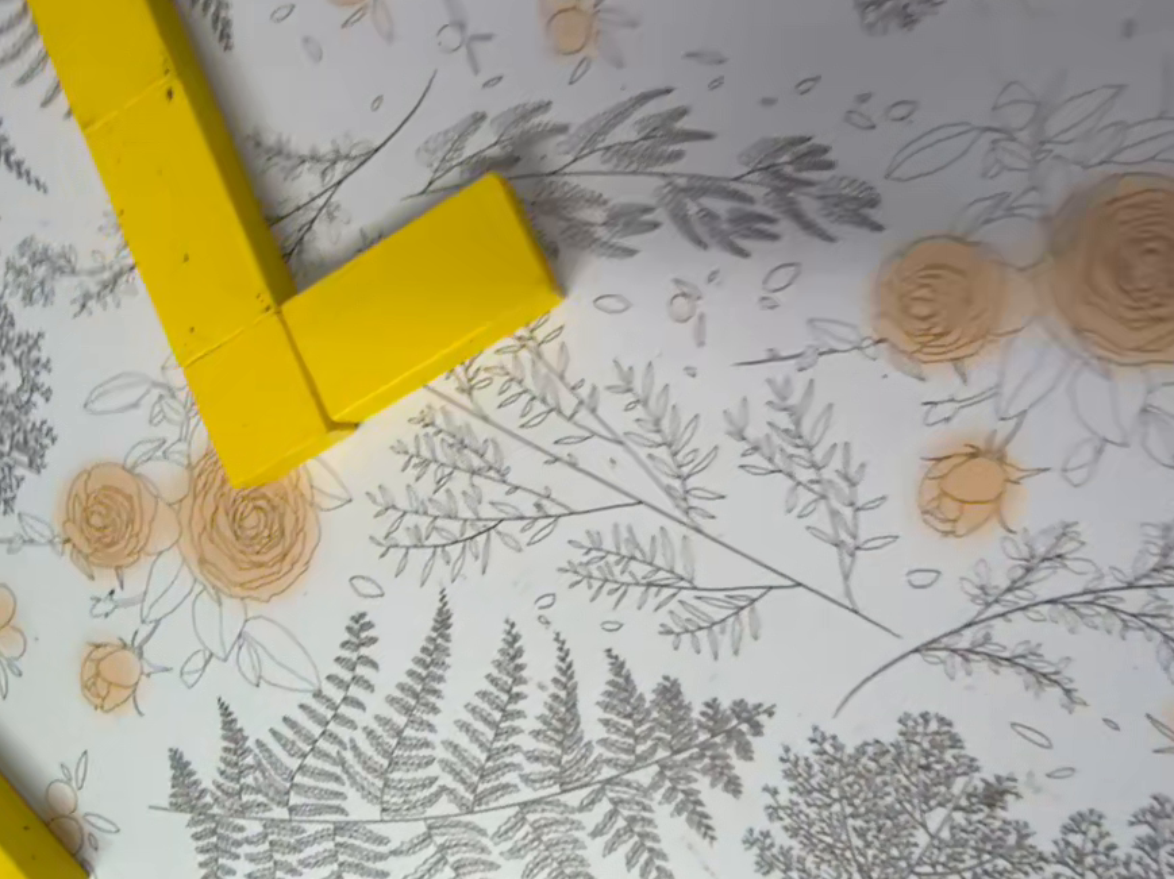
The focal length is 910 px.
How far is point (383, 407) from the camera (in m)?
0.225
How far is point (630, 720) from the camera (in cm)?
21.8
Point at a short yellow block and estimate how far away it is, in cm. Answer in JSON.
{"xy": [254, 397], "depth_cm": 22.0}
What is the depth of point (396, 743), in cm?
23.0
